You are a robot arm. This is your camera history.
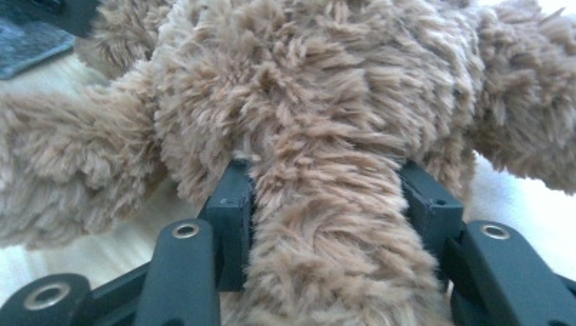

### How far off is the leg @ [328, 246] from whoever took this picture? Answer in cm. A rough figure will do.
The leg @ [328, 246] sits about 7 centimetres away.

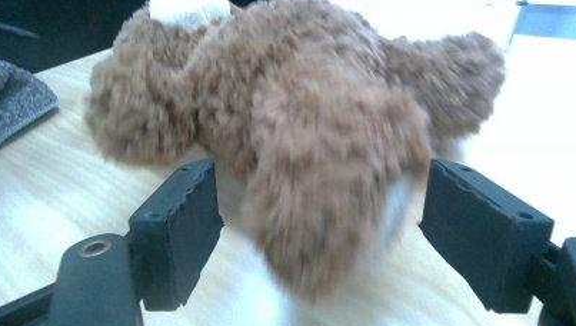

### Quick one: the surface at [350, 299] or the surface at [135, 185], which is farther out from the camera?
That would be the surface at [135, 185].

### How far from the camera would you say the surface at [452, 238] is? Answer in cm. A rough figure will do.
I'd estimate 8 centimetres.

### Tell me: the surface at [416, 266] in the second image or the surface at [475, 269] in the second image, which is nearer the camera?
Should be the surface at [475, 269] in the second image.

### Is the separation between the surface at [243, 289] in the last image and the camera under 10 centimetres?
No

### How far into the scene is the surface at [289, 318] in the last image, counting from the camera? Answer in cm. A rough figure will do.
Depth: 15 centimetres.

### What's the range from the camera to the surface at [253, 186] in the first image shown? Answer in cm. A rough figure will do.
Maybe 8 centimetres.

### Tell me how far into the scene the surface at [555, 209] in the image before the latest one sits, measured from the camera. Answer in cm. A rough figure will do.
Somewhere near 16 centimetres.

